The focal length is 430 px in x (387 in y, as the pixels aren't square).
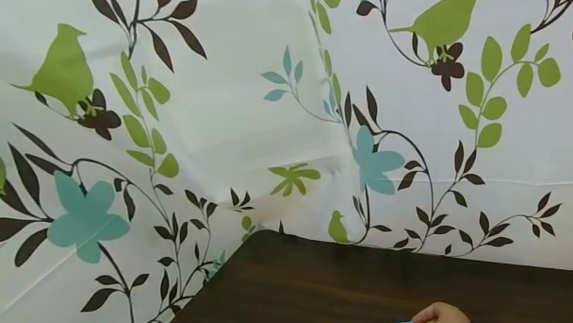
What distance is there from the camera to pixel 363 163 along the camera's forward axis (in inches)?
25.25

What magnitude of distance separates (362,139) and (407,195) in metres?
0.123

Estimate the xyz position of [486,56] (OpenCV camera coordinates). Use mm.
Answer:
(241, -143, 500)

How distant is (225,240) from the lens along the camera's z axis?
0.846m

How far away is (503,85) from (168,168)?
44.3cm

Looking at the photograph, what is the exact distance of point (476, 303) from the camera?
66.2 cm

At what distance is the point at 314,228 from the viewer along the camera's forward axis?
827 millimetres

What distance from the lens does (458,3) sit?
486mm

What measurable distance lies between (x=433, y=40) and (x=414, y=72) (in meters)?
0.048

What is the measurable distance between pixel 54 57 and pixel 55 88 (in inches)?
1.20

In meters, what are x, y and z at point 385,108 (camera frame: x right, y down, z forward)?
(0.132, -0.080, 0.576)

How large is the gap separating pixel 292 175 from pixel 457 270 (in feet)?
1.194

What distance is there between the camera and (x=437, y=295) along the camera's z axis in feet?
2.286

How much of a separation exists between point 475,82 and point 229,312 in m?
0.552

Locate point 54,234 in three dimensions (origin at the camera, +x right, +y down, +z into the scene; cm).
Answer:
(-23.7, 8.7, 51.4)

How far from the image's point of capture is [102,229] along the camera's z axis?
1.872 feet

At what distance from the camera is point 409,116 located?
572mm

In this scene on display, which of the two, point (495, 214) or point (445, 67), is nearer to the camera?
point (445, 67)

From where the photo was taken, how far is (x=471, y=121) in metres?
0.548
